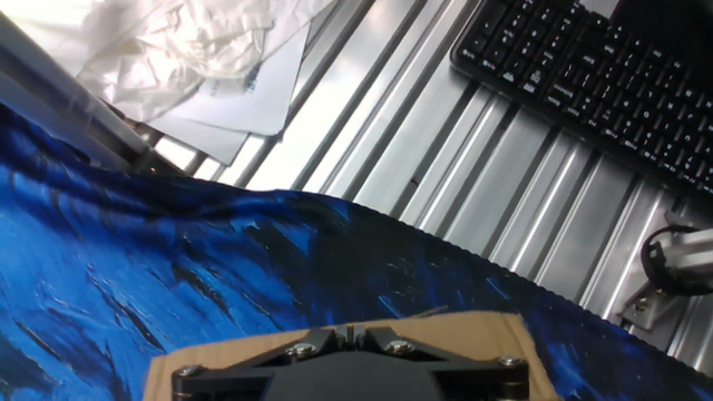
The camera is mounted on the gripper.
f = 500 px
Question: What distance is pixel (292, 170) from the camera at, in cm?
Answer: Approximately 40.6 centimeters.

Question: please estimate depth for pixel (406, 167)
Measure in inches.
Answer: I'd say 16.3 inches.

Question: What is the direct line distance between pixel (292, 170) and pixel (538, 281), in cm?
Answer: Roughly 21.4 centimeters.

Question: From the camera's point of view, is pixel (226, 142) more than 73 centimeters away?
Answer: No.

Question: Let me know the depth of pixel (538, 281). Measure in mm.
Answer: I'd say 398 millimeters.

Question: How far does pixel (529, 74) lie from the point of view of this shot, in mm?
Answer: Roughly 415 millimeters from the viewpoint.

